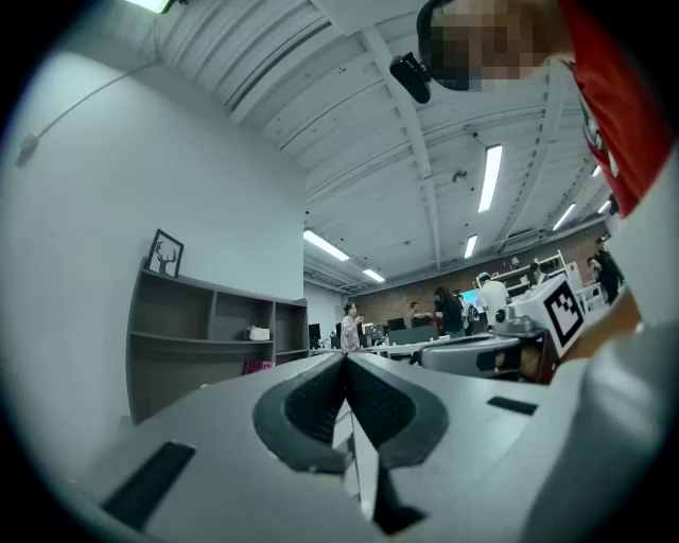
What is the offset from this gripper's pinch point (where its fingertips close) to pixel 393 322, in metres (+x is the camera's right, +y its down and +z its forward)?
(1.554, 1.498, 4.403)

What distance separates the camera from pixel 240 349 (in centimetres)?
68.7

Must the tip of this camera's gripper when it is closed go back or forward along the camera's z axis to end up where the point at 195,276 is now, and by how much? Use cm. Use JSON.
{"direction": "forward", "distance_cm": 50.3}

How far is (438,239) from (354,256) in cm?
194.1

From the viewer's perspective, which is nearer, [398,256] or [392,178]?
[392,178]

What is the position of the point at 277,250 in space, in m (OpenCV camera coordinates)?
(-0.464, -0.150, 1.119)

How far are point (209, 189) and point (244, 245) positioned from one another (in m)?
0.42

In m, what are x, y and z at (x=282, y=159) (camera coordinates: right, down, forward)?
(-0.626, -1.208, 1.462)

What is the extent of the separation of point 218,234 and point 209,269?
21.5 cm

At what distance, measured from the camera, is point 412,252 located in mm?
3832

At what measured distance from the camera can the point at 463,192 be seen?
209.4 cm

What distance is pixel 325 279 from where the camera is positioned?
433.0 cm

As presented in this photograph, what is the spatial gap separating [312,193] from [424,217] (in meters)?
2.05

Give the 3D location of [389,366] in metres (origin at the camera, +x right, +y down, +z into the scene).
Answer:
(0.030, 0.058, 0.087)

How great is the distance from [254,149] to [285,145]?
480 mm

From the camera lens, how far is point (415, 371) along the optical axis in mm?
74

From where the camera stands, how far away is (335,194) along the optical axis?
216.3cm

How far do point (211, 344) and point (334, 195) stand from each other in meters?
2.21

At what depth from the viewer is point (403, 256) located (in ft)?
12.97

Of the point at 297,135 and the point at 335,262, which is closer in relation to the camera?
the point at 297,135

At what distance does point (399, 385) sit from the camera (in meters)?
0.06

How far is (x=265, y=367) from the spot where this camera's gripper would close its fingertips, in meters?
0.79

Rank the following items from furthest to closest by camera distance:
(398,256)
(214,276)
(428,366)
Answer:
1. (398,256)
2. (214,276)
3. (428,366)

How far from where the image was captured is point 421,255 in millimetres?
3940

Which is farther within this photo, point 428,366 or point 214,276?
point 214,276

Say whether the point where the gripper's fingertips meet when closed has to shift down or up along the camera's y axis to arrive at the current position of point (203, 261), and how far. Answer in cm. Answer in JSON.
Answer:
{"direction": "up", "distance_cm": 10.3}

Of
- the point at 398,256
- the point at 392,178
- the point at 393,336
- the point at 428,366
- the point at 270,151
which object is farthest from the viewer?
the point at 398,256
